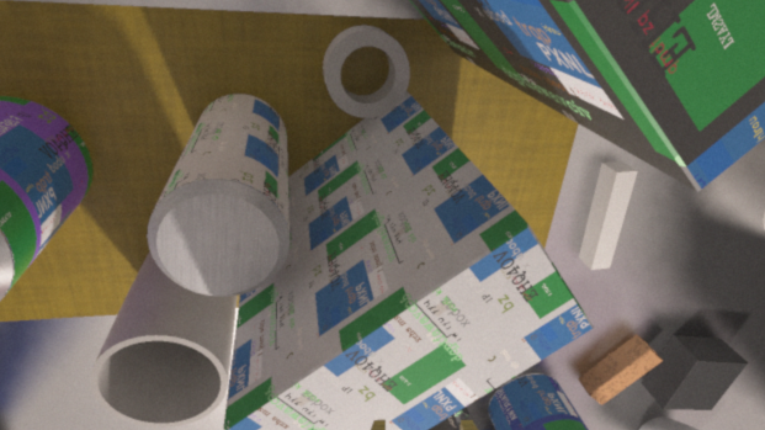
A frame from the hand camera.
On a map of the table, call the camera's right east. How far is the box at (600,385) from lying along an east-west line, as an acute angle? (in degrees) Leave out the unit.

46

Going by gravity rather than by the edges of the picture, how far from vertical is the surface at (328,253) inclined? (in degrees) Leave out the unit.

0

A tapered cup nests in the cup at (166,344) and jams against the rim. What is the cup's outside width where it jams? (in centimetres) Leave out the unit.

6

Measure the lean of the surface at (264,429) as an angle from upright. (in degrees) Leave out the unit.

90

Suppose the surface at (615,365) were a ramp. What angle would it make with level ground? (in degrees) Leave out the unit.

89

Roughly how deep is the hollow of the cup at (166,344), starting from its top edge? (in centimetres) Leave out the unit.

10

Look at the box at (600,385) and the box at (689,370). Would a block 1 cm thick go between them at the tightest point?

yep

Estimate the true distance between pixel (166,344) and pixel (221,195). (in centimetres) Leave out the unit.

18

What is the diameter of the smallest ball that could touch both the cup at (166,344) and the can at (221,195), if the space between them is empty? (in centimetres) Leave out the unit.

5

